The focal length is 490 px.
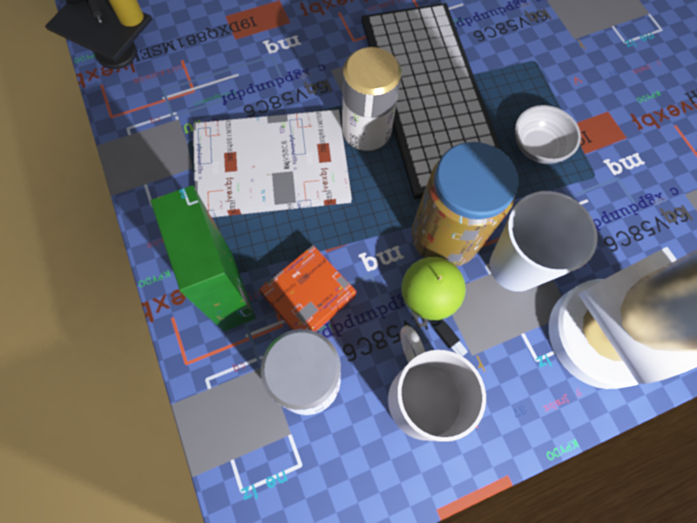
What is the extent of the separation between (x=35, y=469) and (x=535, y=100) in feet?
4.690

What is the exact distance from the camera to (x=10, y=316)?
139.1 centimetres

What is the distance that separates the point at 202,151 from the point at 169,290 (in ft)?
0.610

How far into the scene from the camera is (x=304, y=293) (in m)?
0.558

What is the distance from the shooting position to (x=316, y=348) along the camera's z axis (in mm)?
457

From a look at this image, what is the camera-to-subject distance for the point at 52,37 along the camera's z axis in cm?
172.4

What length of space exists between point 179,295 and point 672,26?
811 millimetres

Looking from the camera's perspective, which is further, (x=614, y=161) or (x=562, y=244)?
(x=614, y=161)

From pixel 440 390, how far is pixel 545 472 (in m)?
0.922

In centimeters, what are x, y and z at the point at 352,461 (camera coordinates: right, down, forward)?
(0.4, 21.5, 52.7)

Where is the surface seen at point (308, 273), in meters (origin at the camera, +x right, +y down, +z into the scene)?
(-0.046, 0.014, 0.567)

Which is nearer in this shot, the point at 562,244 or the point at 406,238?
the point at 562,244

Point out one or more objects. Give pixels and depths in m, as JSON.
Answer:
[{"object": "mug", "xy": [436, 393], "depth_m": 0.549}, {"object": "plug", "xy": [450, 339], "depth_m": 0.561}, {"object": "can", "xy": [301, 371], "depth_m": 0.450}, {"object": "keyboard", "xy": [429, 88], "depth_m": 0.672}]

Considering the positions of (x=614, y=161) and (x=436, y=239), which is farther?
(x=614, y=161)

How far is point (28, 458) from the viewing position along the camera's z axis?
49.95 inches

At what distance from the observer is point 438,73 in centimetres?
68.1

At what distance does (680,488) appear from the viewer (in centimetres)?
80.4

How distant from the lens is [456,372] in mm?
518
